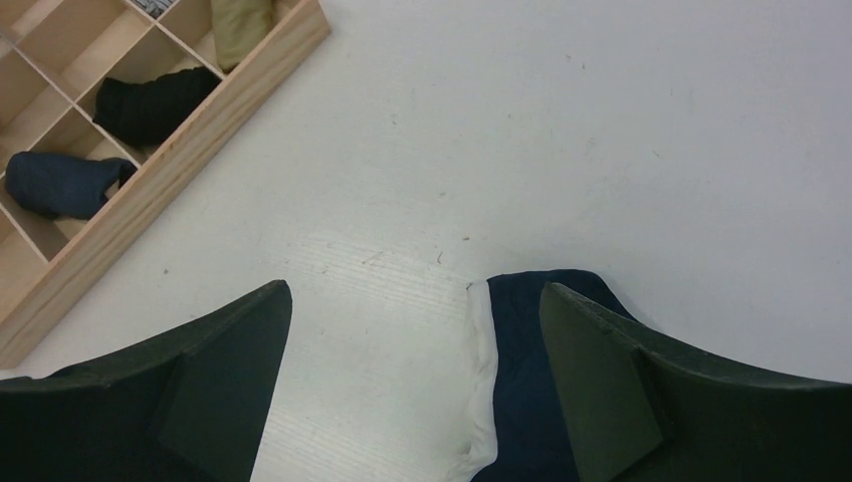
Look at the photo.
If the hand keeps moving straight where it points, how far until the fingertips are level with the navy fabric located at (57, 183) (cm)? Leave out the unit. 20.8
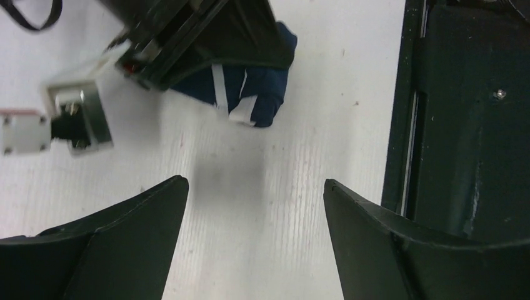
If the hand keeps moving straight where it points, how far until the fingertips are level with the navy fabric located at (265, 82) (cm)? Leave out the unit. 9.7
